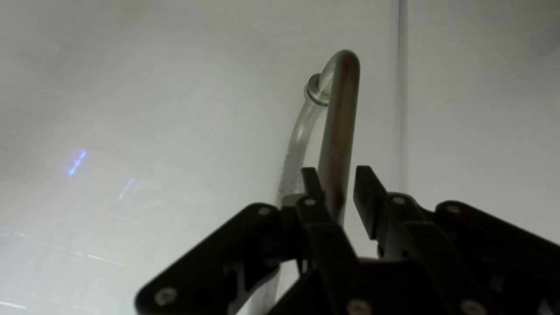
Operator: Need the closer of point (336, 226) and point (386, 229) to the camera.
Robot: Point (336, 226)
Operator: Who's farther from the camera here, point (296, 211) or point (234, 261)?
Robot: Point (296, 211)
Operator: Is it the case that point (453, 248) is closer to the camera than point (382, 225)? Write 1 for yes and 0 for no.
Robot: 1
